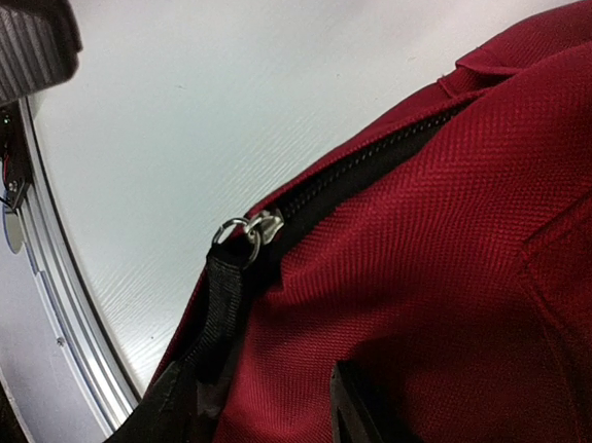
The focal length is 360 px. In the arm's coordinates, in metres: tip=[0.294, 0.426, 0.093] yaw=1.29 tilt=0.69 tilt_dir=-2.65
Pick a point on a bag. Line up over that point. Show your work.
Bag: at (410, 294)
Where the gripper would land: (275, 373)
Offset right in the image ≈ 0.037 m
Offset up in the image ≈ 0.028 m
Image right, in the arm's axes = (cos(yaw), sin(yaw)) = (cos(1.29), sin(1.29)) = (0.277, 0.961)
Image up, in the arm's axes = (-sin(yaw), cos(yaw)) = (-0.961, 0.277)
Move = offset right · image right + offset up · image up = 0.037 · (0.277, 0.961) + 0.028 · (-0.961, 0.277) = (-0.017, 0.043) m
New position = tip + move = (0.294, 0.426) + (-0.017, 0.043) = (0.277, 0.469) m
Distance to move = √((-0.017)² + 0.043²) = 0.046 m
Lined up before moving (within 0.02 m)? 0.046 ≥ 0.02, so no
